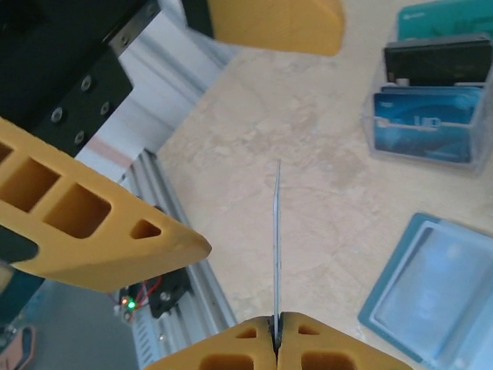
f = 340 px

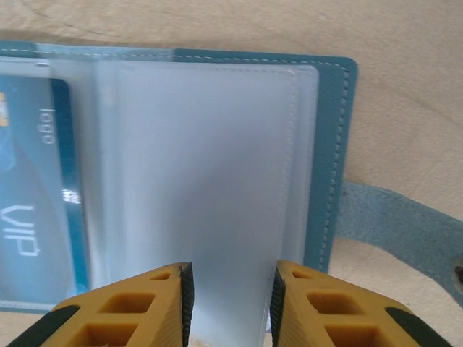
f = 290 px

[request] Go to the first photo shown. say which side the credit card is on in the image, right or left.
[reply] Right.
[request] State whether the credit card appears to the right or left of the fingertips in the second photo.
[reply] Left.
